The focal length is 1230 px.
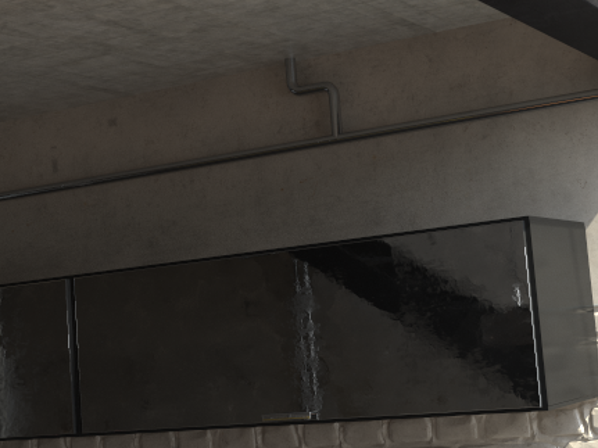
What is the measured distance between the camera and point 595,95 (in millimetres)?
2899

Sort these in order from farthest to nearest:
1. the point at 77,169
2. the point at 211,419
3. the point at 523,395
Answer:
the point at 77,169, the point at 211,419, the point at 523,395

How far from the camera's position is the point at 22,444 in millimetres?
3888

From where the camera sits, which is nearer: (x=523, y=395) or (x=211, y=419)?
(x=523, y=395)

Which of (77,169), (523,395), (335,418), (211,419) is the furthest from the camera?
(77,169)

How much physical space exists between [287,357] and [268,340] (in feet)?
0.22

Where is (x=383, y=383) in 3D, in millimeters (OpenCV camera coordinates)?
(194, 364, 2806)

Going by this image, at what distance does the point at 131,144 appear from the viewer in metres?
3.72

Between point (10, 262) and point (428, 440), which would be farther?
point (10, 262)

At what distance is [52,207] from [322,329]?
1.30 m

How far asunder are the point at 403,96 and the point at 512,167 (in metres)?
0.37

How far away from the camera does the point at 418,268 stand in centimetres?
277

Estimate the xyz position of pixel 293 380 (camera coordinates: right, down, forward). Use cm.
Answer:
(-1, 37, 293)

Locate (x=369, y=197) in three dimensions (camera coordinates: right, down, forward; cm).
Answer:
(19, -7, 328)

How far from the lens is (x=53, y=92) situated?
142 inches

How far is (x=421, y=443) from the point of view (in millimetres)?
3178

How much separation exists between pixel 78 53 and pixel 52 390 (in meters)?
0.89

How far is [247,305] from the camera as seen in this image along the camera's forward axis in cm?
301

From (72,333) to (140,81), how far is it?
0.74 meters

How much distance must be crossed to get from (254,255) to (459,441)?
0.71 meters

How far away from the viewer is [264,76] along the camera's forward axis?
11.4 ft

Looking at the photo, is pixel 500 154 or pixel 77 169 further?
pixel 77 169

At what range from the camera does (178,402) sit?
3109 mm
